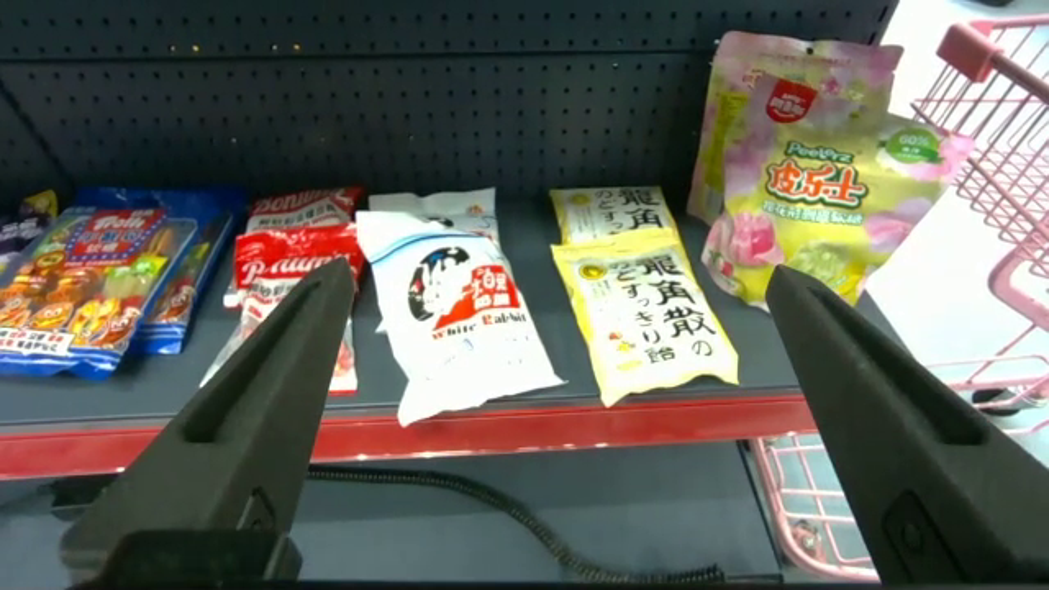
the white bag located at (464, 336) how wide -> 10.0 cm
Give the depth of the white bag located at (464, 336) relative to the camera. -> 38.1 cm
